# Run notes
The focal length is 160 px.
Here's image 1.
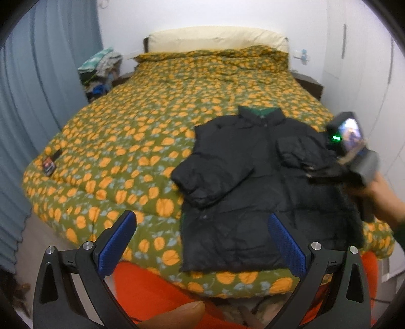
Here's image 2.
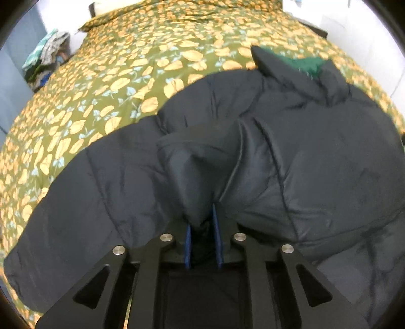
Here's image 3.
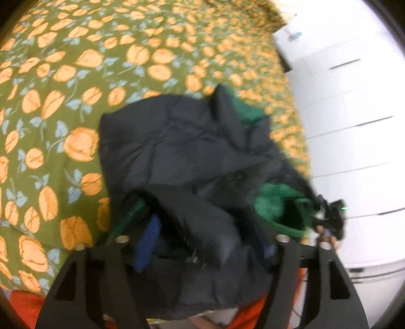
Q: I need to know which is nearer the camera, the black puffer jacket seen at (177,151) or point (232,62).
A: The black puffer jacket seen at (177,151) is closer to the camera.
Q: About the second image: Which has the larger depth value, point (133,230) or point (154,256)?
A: I'd go with point (133,230).
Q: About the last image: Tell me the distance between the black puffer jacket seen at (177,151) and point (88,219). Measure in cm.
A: ~15.7 cm
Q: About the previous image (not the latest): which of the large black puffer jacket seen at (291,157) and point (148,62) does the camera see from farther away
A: point (148,62)
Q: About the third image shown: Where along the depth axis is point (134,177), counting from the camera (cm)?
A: The depth is 18.4 cm.
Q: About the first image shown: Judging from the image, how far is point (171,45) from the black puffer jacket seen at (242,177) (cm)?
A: Somewhere around 172.9 cm.
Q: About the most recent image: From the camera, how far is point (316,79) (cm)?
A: It's about 117.5 cm away.
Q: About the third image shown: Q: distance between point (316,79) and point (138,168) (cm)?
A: Around 196.1 cm.
